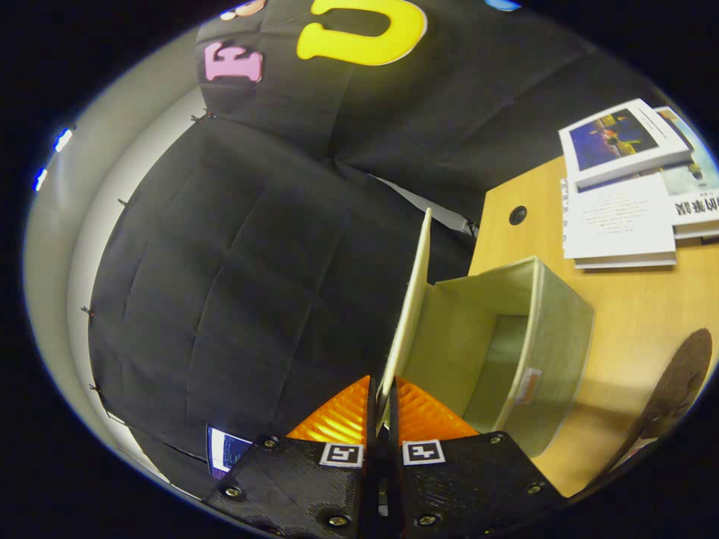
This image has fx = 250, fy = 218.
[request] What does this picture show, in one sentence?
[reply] A fisheye view of a gripper with its jaws at the raised lid of an open fabric box on a wooden desk, with books nearby and dark cloth hanging behind.
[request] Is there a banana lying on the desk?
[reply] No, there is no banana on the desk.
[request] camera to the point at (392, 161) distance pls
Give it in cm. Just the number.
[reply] 79.9
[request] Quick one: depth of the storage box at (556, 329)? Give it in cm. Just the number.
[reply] 18.4
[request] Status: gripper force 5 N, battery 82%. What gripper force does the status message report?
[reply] 5 N
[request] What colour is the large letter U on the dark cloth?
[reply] Bright yellow
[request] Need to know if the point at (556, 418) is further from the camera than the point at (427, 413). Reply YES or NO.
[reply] YES
